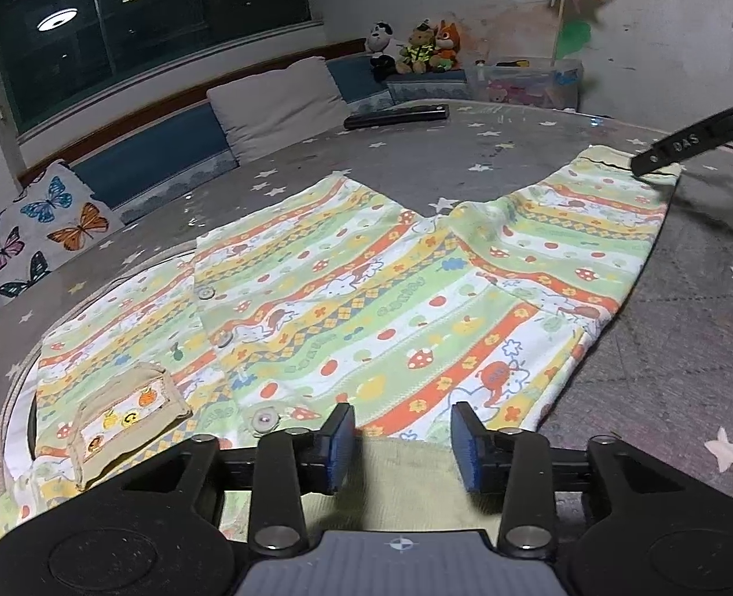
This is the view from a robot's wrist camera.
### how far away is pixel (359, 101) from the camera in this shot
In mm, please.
about 2067 mm

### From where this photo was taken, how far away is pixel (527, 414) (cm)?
about 15.7 cm

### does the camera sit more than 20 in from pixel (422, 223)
no

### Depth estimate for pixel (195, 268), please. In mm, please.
about 351 mm

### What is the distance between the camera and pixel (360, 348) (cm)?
about 21.5 cm

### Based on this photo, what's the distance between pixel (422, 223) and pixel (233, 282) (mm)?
about 147 mm

